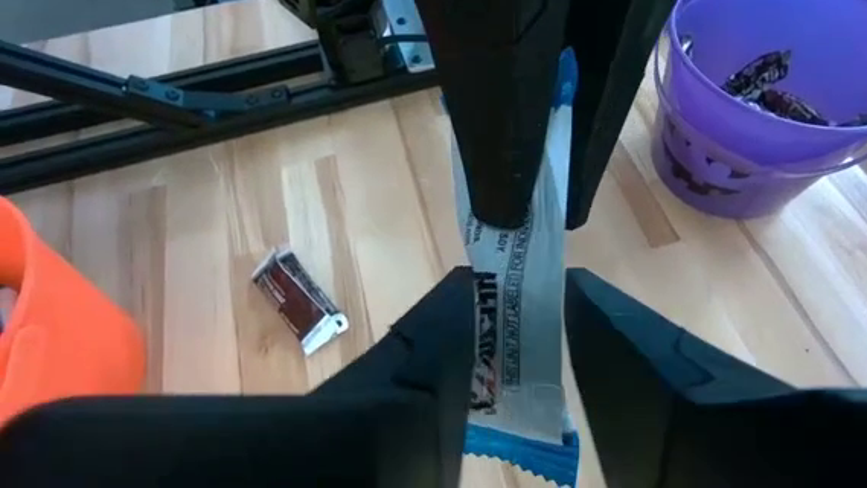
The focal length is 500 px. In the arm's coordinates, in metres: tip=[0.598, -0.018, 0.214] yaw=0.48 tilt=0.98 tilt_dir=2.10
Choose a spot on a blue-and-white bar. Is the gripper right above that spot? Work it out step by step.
Blue-and-white bar: pixel (511, 319)
Spot straight below the gripper: (532, 296)
Gap right in the picture ≈ -0.006 m
Gap up in the picture ≈ -0.008 m
Picture right, in the arm's axes = (cos(yaw), sin(yaw)) = (cos(0.48), sin(0.48)) = (0.887, 0.462)
Picture up, in the arm's axes = (-sin(yaw), cos(yaw)) = (-0.462, 0.887)
Move = gap right × picture right + gap up × picture up = -0.006 × (0.887, 0.462) + (-0.008) × (-0.462, 0.887) = (-0.002, -0.010) m
Goal = tip + move = (0.598, -0.018) + (-0.002, -0.010) = (0.596, -0.028) m
Length of the move = √((-0.002)² + (-0.010)²) = 0.010 m
Lined up (within 0.02 m)? 0.010 < 0.02, so yes
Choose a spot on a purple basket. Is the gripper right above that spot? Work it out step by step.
Purple basket: pixel (793, 84)
Spot straight below the gripper: (532, 296)
Gap right in the picture ≈ 0.203 m
Gap up in the picture ≈ 0.239 m
Picture right, in the arm's axes = (cos(yaw), sin(yaw)) = (cos(0.48), sin(0.48)) = (0.887, 0.462)
Picture up, in the arm's axes = (-sin(yaw), cos(yaw)) = (-0.462, 0.887)
Move = gap right × picture right + gap up × picture up = 0.203 × (0.887, 0.462) + 0.239 × (-0.462, 0.887) = (0.070, 0.306) m
Goal = tip + move = (0.598, -0.018) + (0.070, 0.306) = (0.668, 0.288) m
Length of the move = √(0.070² + 0.306²) = 0.314 m
Lined up (within 0.02 m)? 0.314 ≥ 0.02, so no
